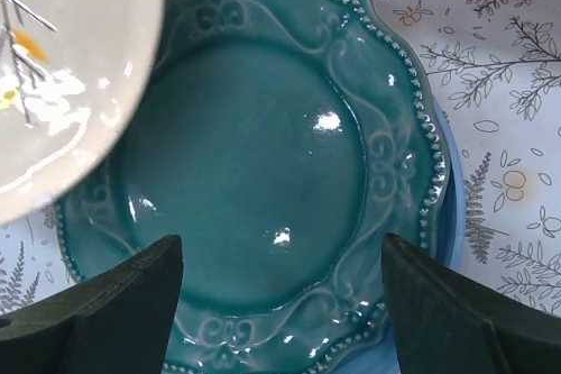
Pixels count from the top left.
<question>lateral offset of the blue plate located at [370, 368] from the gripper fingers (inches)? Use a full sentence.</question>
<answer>The side-to-side move that centers the gripper on the blue plate located at [370, 368] is 1.5 in right.</answer>
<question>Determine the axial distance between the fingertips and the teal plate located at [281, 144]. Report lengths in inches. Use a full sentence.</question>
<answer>Looking down the gripper's axis, the fingertips are behind the teal plate located at [281, 144] by 2.9 in.</answer>
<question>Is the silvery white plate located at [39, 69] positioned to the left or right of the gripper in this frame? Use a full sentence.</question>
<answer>Measured against the claw, the silvery white plate located at [39, 69] lies left.</answer>
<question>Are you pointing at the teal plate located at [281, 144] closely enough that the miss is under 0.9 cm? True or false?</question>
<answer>false</answer>
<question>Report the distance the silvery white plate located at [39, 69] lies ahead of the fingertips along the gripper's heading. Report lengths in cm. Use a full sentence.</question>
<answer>For the fingertips to be even with the silvery white plate located at [39, 69], the arm must advance 6.0 cm.</answer>
